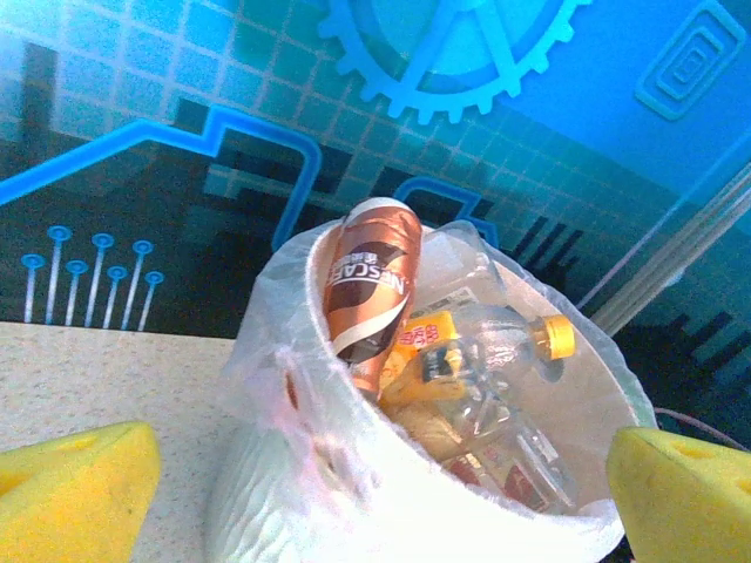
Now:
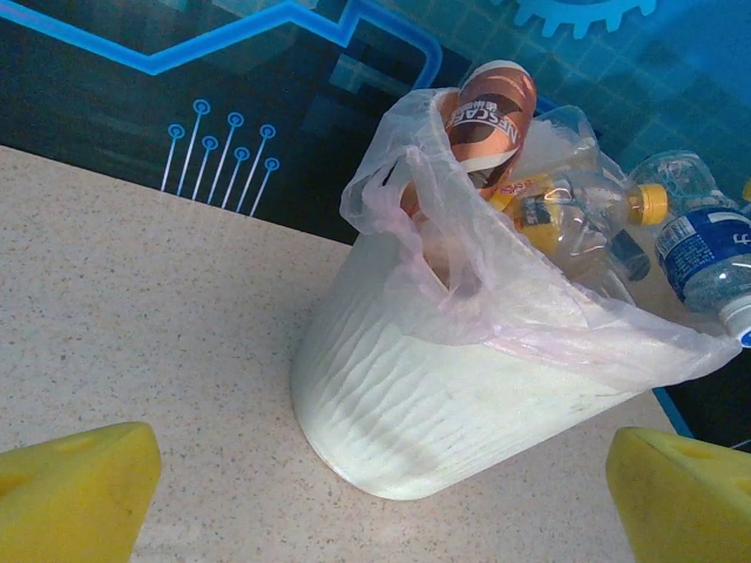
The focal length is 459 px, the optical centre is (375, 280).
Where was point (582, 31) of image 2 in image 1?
[457, 116]
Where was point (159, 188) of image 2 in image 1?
[22, 320]
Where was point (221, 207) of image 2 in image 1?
[103, 327]
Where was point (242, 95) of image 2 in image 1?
[106, 216]
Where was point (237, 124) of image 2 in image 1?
[106, 245]
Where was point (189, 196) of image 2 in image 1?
[62, 323]
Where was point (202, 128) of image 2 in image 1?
[64, 254]
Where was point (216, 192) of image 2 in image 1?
[94, 314]
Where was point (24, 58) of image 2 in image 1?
out of view
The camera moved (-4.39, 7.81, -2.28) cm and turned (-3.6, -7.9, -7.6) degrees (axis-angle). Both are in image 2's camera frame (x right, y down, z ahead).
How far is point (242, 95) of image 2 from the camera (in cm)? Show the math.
Same point in image 1: (106, 216)
Lens distortion: small
Without the rotation = (106, 216) rotated by (3.6, 7.9, 7.6) degrees = (194, 162)
Shift in y = 162 - 95 = 67 px
Pixels from centre = 162 - 280 = -118 px
Depth = (focal length × move down - pixels from centre × move ahead) / shift = (459 × 7.81 - (-118) × (-2.28)) / 67 = (3584.79 - 269.04) / 67 = 3315.75 / 67 = 49.5 cm
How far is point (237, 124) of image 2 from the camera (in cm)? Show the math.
Same point in image 1: (106, 245)
Lens distortion: small
Without the rotation = (106, 245) rotated by (3.6, 7.9, 7.6) degrees = (191, 190)
Shift in y = 190 - 124 = 66 px
Pixels from centre = 190 - 280 = -90 px
Depth = (focal length × move down - pixels from centre × move ahead) / shift = (459 × 7.81 - (-90) × (-2.28)) / 66 = (3584.79 - 205.2) / 66 = 3379.59 / 66 = 51.2 cm
